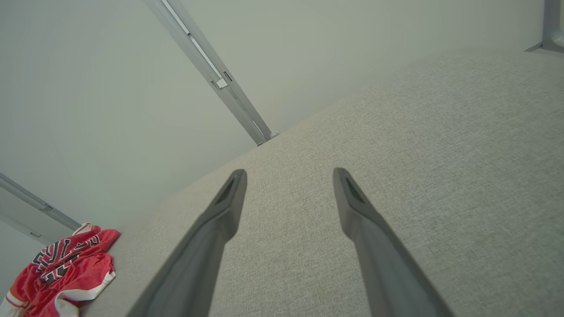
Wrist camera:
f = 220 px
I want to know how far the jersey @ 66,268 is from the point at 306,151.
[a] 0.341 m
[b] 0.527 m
[b]
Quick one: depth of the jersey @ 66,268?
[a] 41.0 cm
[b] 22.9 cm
[a]
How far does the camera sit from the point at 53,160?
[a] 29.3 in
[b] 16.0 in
[a]
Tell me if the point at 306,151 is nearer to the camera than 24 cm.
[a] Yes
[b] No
[b]
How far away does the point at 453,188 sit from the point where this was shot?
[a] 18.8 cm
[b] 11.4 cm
[a]
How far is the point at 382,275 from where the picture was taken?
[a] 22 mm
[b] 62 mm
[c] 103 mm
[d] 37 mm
[b]
